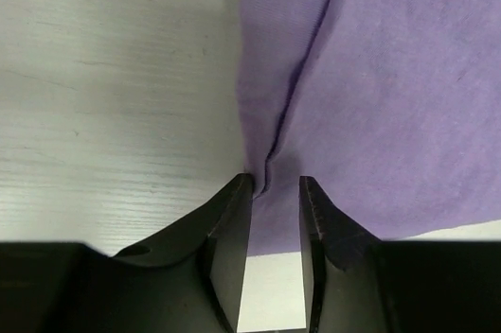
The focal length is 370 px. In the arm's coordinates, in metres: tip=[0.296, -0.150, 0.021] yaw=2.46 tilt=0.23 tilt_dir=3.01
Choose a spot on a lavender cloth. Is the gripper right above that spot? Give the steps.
Lavender cloth: pixel (446, 81)
Spot straight below the gripper: (272, 176)
Error right in the image ~ 0.066 m
Error up in the image ~ 0.036 m
Image right, in the arm's axes = (cos(yaw), sin(yaw)) = (cos(2.46), sin(2.46)) = (-0.777, 0.630)
Image up, in the arm's axes = (-sin(yaw), cos(yaw)) = (-0.630, -0.777)
Move = error right * image right + error up * image up = 0.066 * (-0.777, 0.630) + 0.036 * (-0.630, -0.777) = (-0.074, 0.014) m
New position = tip + move = (0.296, -0.150) + (-0.074, 0.014) = (0.222, -0.136) m
Length of the move = sqrt((-0.074)**2 + 0.014**2) = 0.075 m
Lined up (within 0.02 m)? 0.075 >= 0.02, so no
